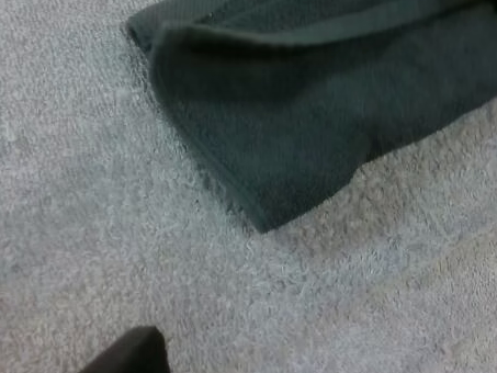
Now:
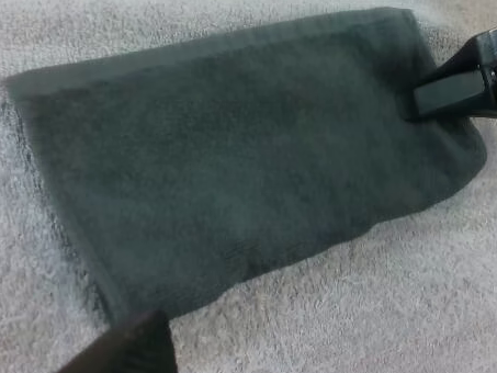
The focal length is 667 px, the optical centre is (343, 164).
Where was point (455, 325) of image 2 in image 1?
out of view
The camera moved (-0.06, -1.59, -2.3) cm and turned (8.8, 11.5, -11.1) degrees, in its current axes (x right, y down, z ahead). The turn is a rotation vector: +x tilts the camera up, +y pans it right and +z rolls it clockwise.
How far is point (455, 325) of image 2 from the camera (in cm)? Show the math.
In image 1: out of view, so can't triangulate
Estimated depth: about 44.2 cm
